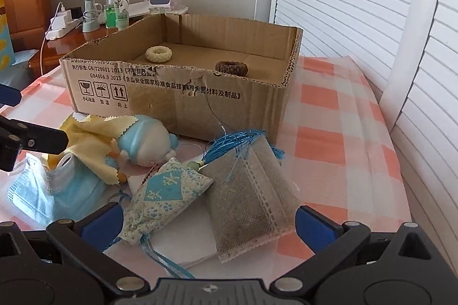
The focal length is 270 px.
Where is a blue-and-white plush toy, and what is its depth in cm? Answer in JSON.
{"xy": [147, 142], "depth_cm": 22.5}
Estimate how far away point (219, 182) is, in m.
0.192
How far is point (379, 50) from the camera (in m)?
0.404
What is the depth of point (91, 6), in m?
0.753
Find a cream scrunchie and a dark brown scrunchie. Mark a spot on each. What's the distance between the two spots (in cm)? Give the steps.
Cream scrunchie: pixel (159, 53), depth ≈ 41.8 cm
Dark brown scrunchie: pixel (231, 67), depth ≈ 33.8 cm
Gap in the image plane ≈ 12.1 cm
Depth gap = 41.8 - 33.8 = 8.0 cm
Straight-line distance = √(gap in the image plane² + depth gap²) = √(12.1² + 8.0²) = 14.5 cm
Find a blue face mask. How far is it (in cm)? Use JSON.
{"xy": [54, 189], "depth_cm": 16.4}
